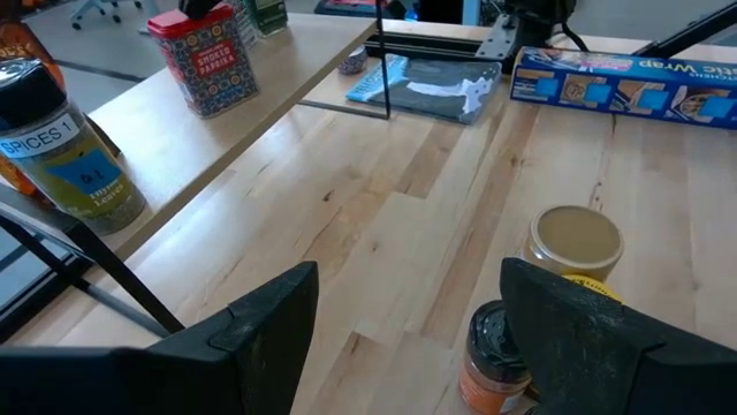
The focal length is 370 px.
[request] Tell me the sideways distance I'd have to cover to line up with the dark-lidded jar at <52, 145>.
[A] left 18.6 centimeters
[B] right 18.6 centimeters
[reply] A
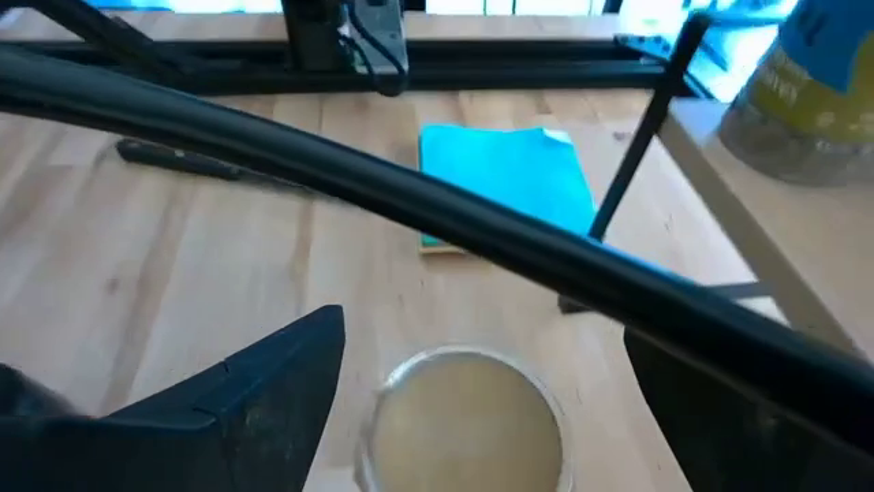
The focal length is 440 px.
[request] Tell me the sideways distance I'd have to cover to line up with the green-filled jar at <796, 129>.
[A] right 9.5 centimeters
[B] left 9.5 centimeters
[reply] A
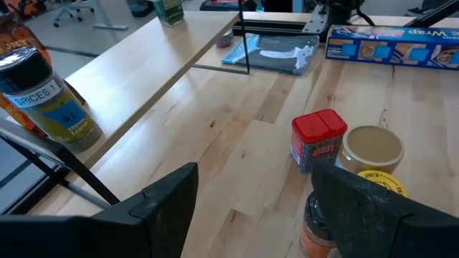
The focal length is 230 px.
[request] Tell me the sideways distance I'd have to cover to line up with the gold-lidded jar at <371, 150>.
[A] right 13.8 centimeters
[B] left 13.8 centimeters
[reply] A
